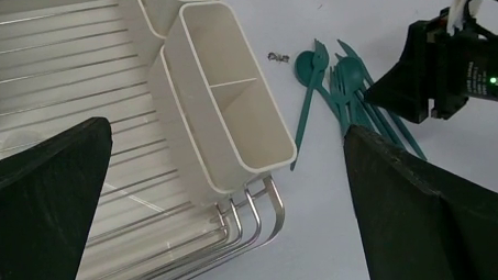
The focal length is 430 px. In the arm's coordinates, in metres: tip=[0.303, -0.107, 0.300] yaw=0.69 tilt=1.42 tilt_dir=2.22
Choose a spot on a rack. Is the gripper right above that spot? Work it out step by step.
Rack: at (56, 64)
Where the gripper would land: (140, 252)
Error right in the image ~ -0.104 m
Error up in the image ~ 0.168 m
Image right, in the arm's axes = (cos(yaw), sin(yaw)) = (cos(0.69), sin(0.69)) = (0.771, 0.637)
Image up, in the arm's axes = (-sin(yaw), cos(yaw)) = (-0.637, 0.771)
Move = error right * image right + error up * image up = -0.104 * (0.771, 0.637) + 0.168 * (-0.637, 0.771) = (-0.187, 0.063) m
New position = tip + move = (0.303, -0.107) + (-0.187, 0.063) = (0.116, -0.044) m
Length of the move = sqrt((-0.187)**2 + 0.063**2) = 0.197 m
Lined up (within 0.02 m)? 0.197 >= 0.02, so no
